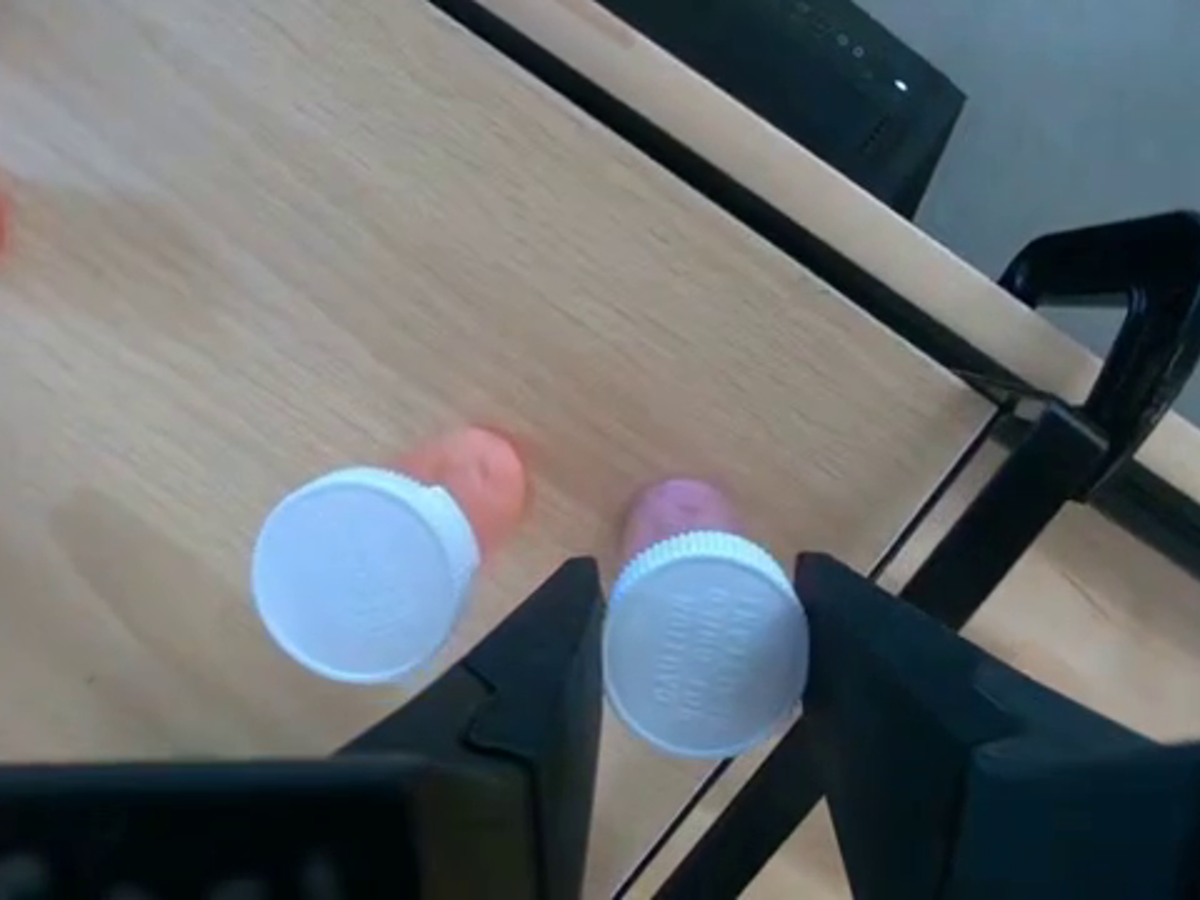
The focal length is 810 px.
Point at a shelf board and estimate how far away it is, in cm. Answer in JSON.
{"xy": [186, 326], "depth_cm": 16.1}
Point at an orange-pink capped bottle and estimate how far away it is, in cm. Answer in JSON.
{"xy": [366, 571], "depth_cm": 9.8}
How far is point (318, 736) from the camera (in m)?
0.171
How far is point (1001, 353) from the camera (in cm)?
27.9
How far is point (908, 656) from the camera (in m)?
0.075
